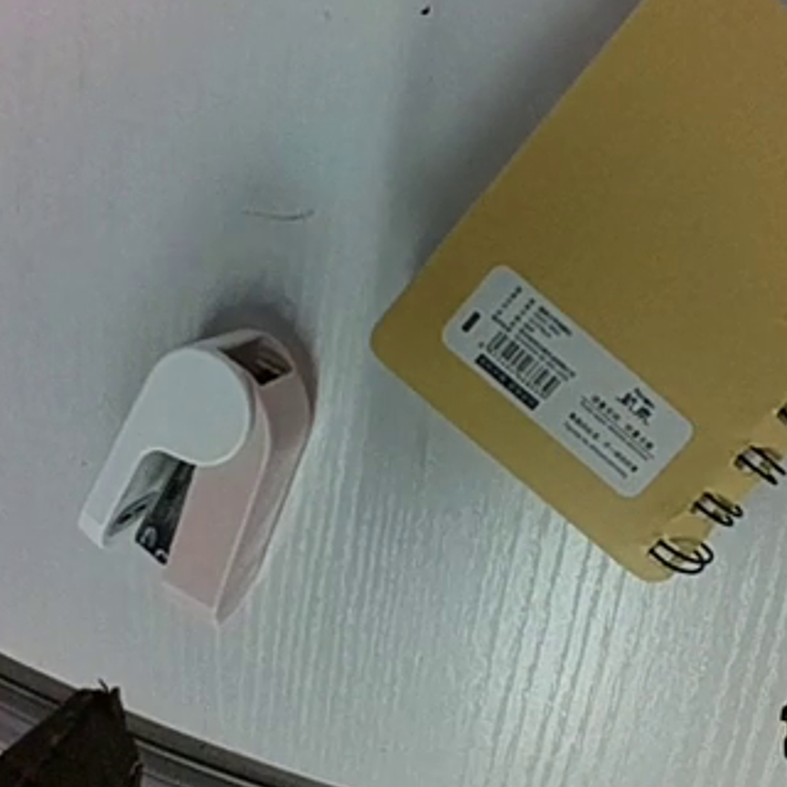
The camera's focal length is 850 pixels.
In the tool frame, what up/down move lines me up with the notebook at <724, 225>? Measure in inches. up 1.4 inches
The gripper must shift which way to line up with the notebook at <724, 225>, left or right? right
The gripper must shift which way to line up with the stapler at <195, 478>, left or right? left
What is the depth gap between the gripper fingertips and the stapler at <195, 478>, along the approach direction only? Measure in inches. 3.2 inches
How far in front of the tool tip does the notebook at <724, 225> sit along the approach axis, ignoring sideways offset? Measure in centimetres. 8.4 centimetres
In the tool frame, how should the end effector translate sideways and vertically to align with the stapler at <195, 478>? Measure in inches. left 2.2 inches / down 0.8 inches
